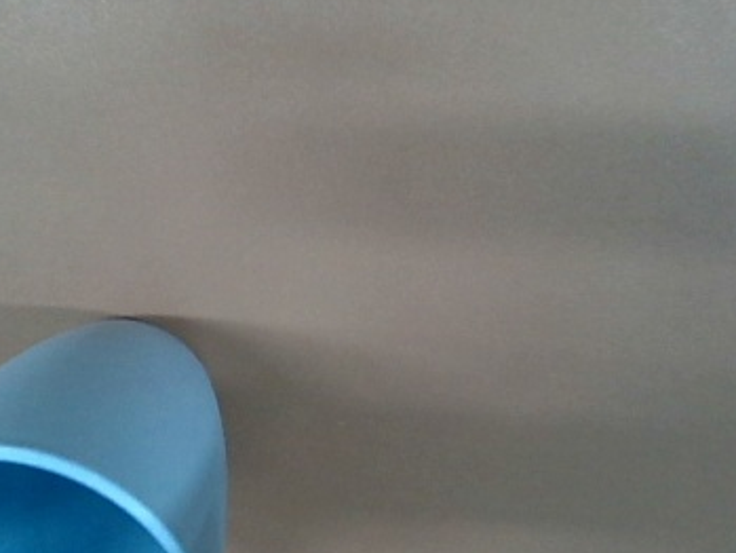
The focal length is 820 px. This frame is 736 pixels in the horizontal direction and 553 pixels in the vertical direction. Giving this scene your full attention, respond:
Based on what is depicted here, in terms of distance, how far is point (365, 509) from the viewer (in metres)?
0.255

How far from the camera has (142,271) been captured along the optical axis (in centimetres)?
23.0

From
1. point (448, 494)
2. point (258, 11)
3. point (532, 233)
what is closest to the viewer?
point (258, 11)

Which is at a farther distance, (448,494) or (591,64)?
(448,494)

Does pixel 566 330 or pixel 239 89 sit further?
pixel 566 330

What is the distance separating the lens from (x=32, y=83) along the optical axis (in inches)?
8.41

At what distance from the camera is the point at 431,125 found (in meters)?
0.224

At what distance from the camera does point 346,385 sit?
24.3 centimetres

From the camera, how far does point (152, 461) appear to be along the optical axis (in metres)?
0.153

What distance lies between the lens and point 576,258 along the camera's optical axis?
23.6 centimetres

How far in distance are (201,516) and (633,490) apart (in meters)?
0.153

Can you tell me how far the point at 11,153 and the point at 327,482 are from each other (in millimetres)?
135

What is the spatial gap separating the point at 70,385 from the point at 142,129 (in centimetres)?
8.1

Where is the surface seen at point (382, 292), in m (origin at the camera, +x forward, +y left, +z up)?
(0.236, -0.004, -0.005)

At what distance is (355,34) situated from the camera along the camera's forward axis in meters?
0.216

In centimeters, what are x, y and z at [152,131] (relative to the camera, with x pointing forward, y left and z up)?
(21.9, 5.9, 3.9)

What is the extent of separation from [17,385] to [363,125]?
0.112 metres

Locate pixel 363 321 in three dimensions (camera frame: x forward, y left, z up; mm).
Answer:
(238, 2, -13)

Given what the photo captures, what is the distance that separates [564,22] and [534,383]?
0.100m

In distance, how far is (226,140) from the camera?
0.726ft

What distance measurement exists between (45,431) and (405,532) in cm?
14.5

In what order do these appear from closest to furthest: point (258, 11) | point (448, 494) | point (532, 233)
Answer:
point (258, 11) → point (532, 233) → point (448, 494)

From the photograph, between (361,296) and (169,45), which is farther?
(361,296)
